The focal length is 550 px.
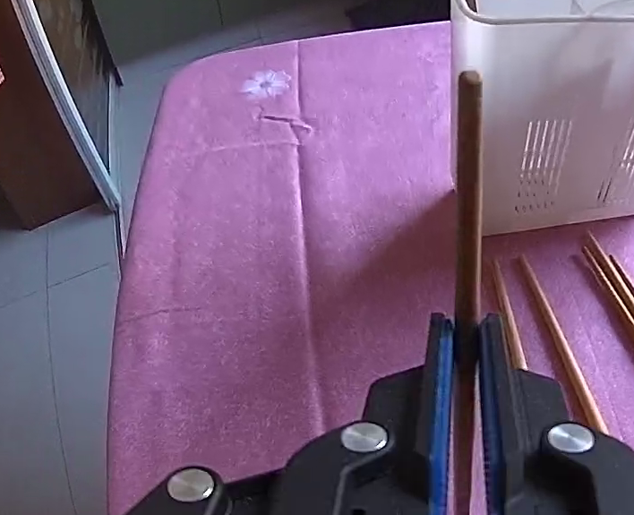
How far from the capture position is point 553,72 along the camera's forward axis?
0.226m

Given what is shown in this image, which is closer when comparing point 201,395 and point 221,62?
point 201,395

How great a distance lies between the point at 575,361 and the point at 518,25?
0.586 ft

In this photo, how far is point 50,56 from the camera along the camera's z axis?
3.510ft

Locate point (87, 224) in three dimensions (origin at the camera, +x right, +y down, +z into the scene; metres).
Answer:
(-0.642, -0.073, 1.431)

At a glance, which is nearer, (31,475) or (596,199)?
(596,199)

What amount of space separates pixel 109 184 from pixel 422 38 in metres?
1.120

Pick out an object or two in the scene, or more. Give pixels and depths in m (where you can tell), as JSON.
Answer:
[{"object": "wooden chopstick", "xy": [469, 192]}, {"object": "white utensil caddy", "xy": [586, 111], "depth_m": 0.244}, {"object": "purple floral tablecloth", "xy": [290, 236], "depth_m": 0.360}]

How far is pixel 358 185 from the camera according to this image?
376mm

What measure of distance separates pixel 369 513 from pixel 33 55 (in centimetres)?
124.5

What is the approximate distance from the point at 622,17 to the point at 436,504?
224 millimetres

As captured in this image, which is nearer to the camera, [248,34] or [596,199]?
[596,199]

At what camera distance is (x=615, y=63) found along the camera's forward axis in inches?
8.60

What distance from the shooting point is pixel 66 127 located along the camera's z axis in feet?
3.966

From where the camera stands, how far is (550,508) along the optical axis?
2.57 inches

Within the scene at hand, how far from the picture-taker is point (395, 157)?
0.386 m

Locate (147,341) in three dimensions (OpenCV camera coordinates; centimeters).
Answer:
(-10.7, 5.3, 33.0)

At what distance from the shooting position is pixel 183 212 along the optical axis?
388mm
